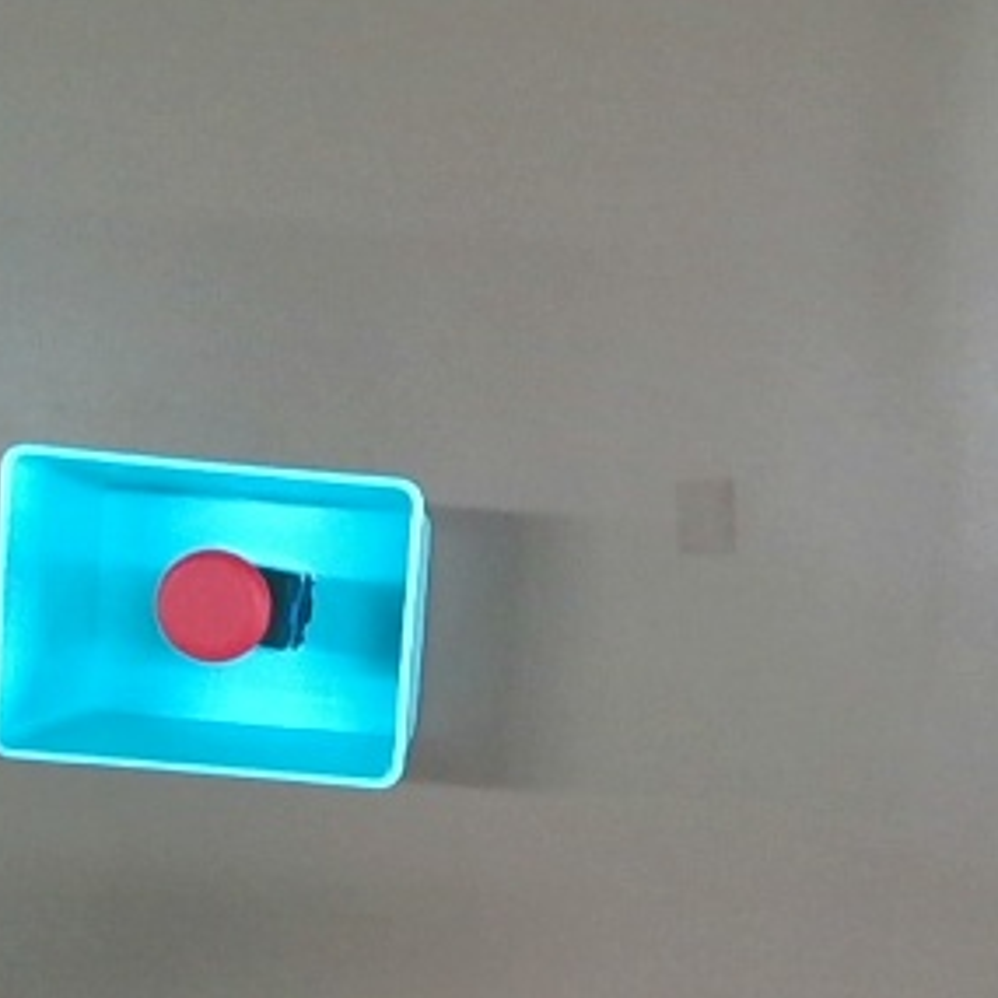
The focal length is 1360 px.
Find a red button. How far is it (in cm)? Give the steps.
Pixel: (211, 604)
Edges: (159, 605), (271, 605)
Size in pixels = 271 - 159 = 112 px
True size ≈ 3.7 cm
Distance from the camera = focal length × true size / size in pixels = 1360 × 3.7 / 112 = 44.9 cm
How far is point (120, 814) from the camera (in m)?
0.543
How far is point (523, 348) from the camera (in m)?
0.537
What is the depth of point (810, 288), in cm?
54.1
